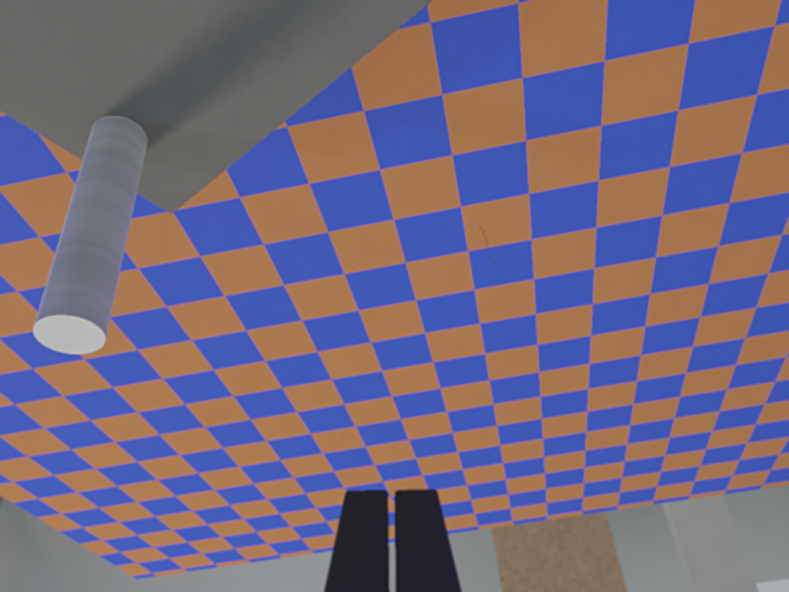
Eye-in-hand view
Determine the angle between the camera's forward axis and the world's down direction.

roughly 52°

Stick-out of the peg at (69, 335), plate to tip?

roughly 2 inches

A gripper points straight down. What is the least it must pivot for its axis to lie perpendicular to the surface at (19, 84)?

roughly 0°

